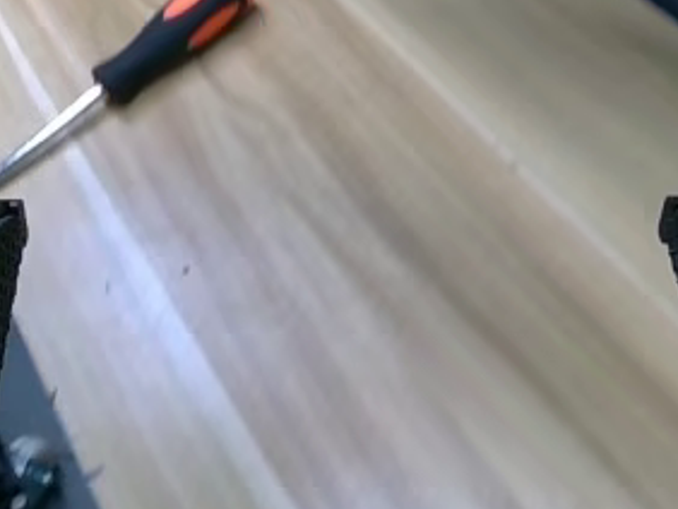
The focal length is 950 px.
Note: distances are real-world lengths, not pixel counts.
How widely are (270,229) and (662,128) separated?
0.154 metres

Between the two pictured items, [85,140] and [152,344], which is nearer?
[152,344]

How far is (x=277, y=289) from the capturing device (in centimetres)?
35.3

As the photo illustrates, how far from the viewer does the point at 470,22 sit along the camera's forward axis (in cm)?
41.4

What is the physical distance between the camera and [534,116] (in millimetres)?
382

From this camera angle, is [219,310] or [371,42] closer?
[219,310]

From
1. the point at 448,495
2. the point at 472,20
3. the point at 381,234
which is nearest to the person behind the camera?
the point at 448,495

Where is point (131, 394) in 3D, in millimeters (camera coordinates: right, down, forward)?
(-73, 49, 337)

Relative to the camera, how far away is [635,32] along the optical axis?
0.398 m

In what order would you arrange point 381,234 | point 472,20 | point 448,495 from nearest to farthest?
point 448,495 < point 381,234 < point 472,20

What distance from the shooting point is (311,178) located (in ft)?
1.240

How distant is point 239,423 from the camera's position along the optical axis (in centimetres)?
32.7

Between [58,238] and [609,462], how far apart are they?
218 millimetres

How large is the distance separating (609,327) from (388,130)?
0.116m

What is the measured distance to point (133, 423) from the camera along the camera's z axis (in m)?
0.331

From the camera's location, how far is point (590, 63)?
39.3 cm

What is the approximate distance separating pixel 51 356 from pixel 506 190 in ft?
0.592

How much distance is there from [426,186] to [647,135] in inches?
3.38

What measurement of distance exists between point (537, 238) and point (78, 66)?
0.733 feet

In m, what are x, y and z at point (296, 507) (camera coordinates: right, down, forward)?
(-0.014, 0.079, 0.311)

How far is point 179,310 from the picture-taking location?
35.2 cm

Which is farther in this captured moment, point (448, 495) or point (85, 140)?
point (85, 140)

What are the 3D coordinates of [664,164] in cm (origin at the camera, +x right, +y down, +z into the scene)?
(12.0, -3.4, 36.3)
